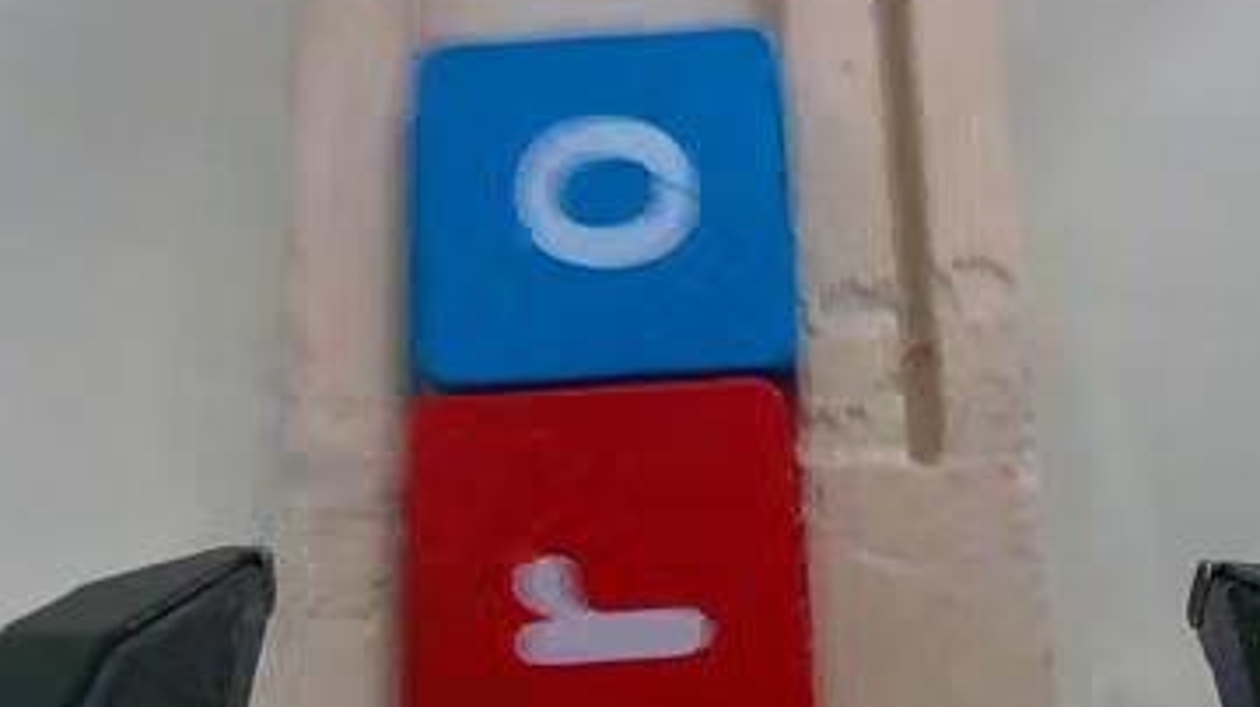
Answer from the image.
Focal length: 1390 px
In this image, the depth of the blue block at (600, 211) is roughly 119 mm.
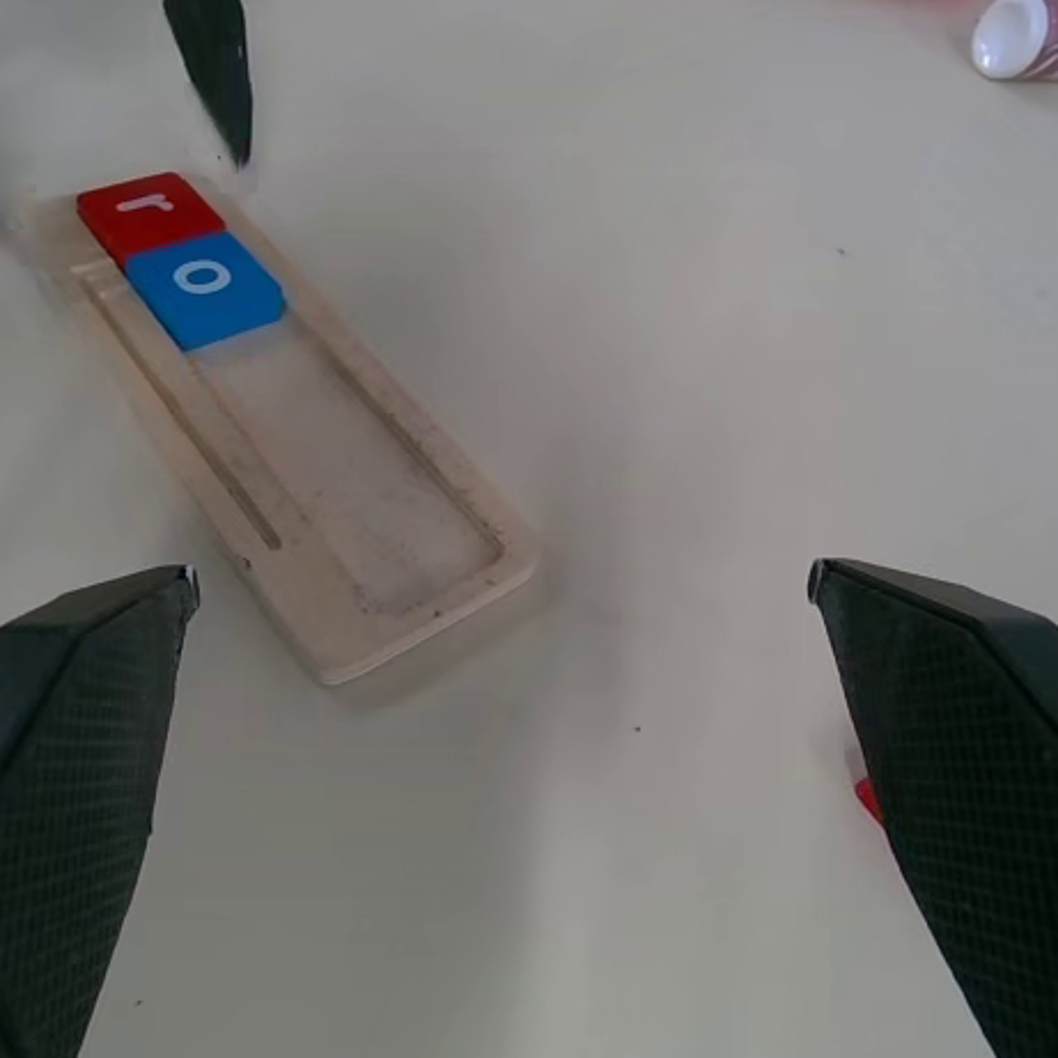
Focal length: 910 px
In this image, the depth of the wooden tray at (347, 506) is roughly 211 mm.
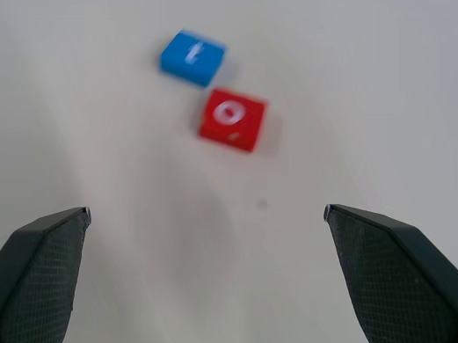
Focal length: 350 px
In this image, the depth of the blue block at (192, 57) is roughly 201 mm.
